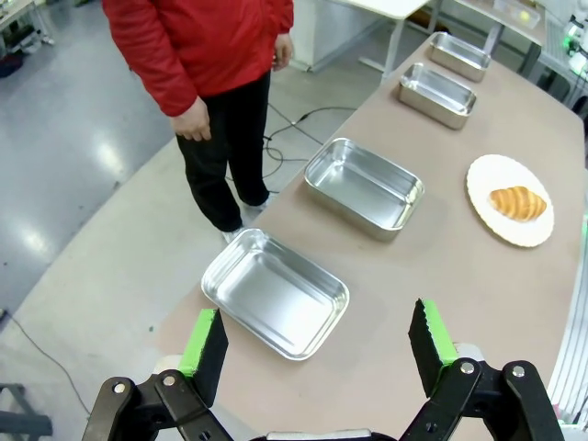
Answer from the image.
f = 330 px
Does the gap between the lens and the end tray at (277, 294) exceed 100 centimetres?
no
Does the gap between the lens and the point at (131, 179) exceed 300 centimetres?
no
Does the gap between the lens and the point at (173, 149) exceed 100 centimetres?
yes
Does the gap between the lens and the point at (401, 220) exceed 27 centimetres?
yes
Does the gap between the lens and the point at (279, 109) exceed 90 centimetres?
yes
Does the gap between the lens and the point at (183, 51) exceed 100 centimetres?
no
